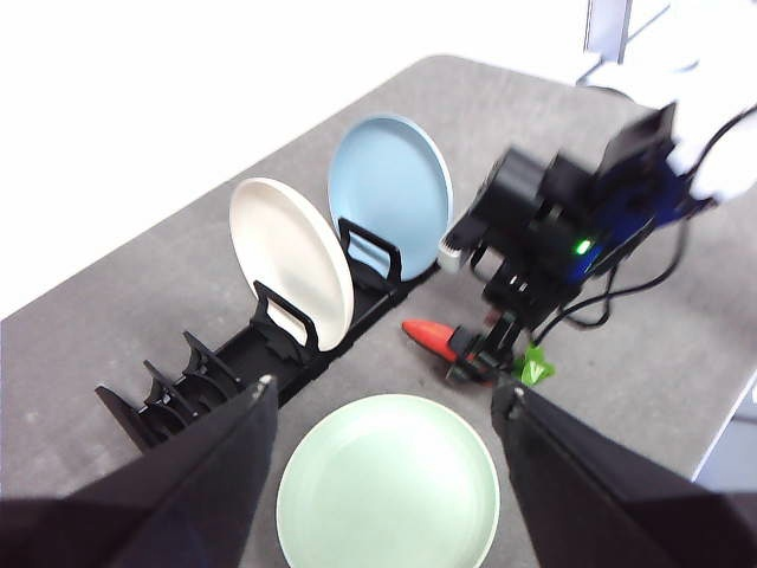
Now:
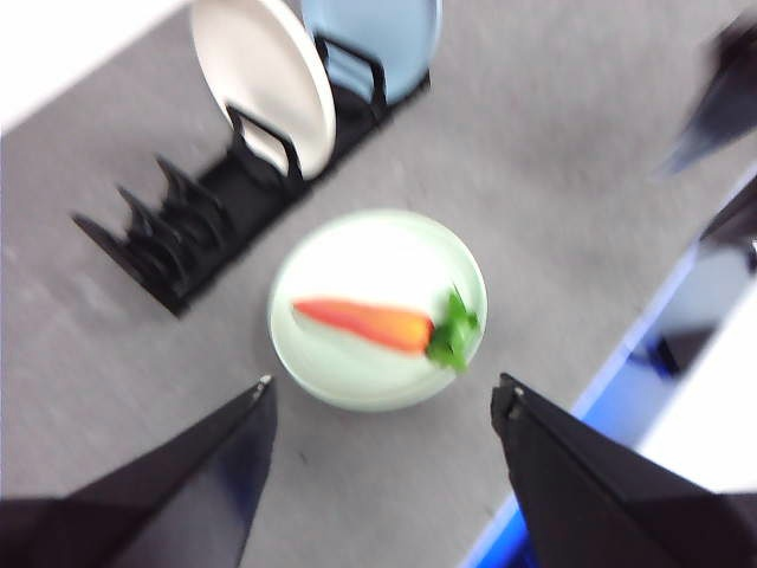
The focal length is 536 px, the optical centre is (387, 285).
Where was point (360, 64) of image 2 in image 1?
[379, 249]
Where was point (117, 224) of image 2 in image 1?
[137, 392]
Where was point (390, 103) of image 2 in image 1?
[405, 280]
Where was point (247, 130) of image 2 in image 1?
[270, 305]
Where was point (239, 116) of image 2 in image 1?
[264, 293]
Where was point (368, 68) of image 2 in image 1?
[386, 252]
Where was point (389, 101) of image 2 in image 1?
[404, 279]
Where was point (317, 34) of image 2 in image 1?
[340, 221]
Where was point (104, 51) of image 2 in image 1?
[147, 224]
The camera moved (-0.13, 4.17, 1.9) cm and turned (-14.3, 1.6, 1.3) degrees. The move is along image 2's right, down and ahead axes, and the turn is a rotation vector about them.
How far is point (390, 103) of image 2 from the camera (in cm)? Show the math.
Same point in image 1: (405, 280)
Lens distortion: small
Corrected for the turn = (405, 280) rotated by (14.3, -1.6, -1.3) degrees = (389, 143)
Parallax in y = 143 - 103 = 40 px
Pixels from centre = 143 - 285 = -142 px
Depth = (focal length × move down - pixels from centre × move ahead) / parallax = (536 × 4.17 - (-142) × 1.9) / 40 = (2235.12 - (-269.8)) / 40 = 2504.92 / 40 = 62.6 cm
